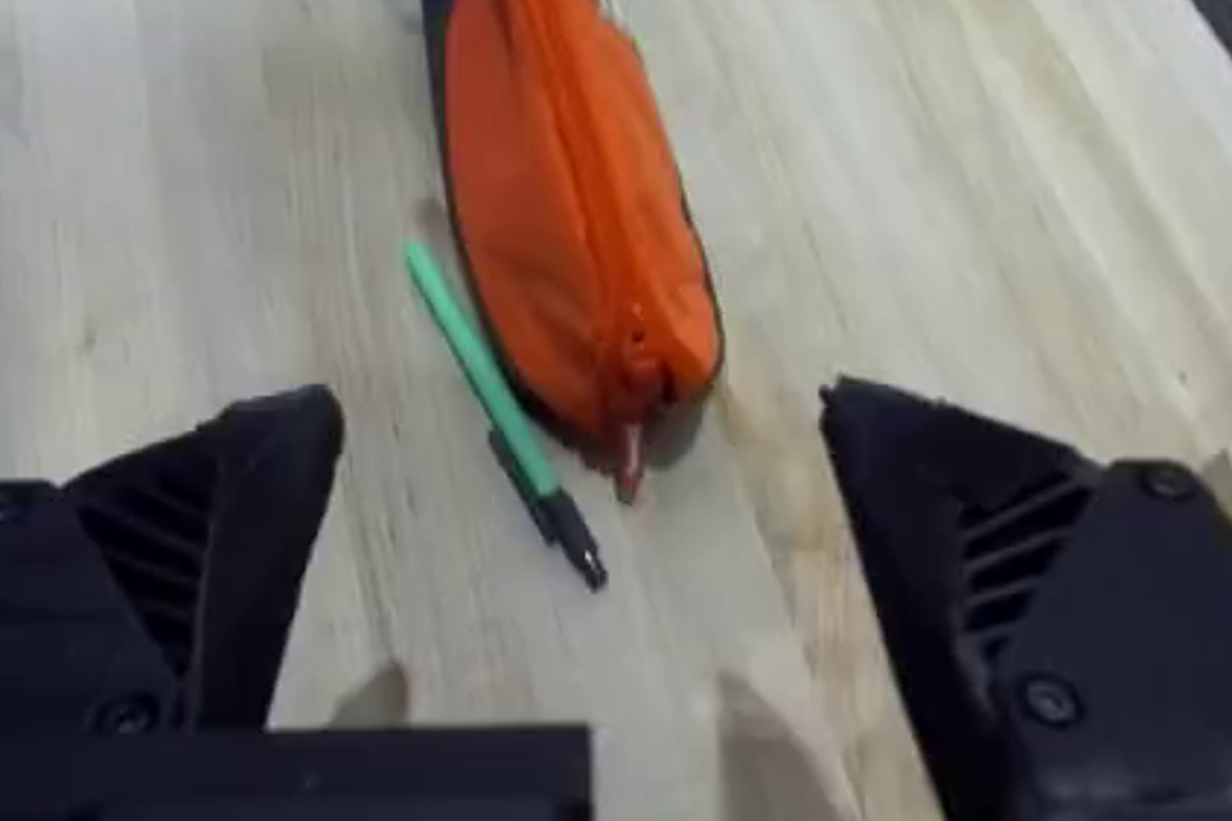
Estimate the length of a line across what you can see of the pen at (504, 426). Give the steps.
Actual size ≈ 14.3 cm
Endpoints: (406, 251), (595, 589)
Size in the image = √((595 − 406)² + (589 − 251)²) = 387 px
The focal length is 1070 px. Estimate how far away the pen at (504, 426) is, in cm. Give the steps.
Depth = focal length × actual size ÷ size in the image = 1070 × 14.3 ÷ 387 = 39.5 cm
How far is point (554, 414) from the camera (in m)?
0.381
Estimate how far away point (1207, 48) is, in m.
0.520
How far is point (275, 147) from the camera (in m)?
0.421
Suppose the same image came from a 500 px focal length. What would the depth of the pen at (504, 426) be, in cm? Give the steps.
Depth = focal length × actual size ÷ size in the image = 500 × 14.3 ÷ 387 = 18.5 cm
